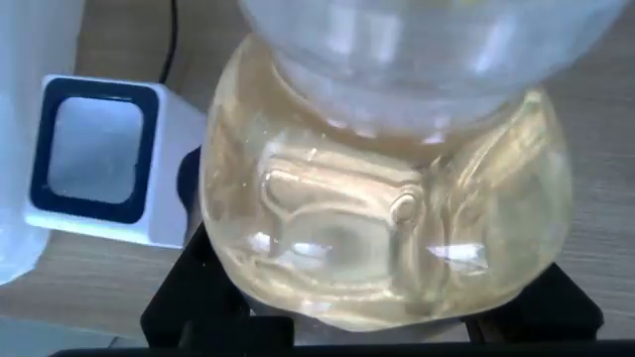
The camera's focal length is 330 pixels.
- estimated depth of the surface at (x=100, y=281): 26.5 cm
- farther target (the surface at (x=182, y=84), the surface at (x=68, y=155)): The surface at (x=182, y=84)
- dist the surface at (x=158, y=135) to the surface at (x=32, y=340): 20.3 cm
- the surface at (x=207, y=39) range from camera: 30.6 cm
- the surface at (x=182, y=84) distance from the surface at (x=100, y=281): 18.5 cm
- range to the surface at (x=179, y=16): 31.3 cm
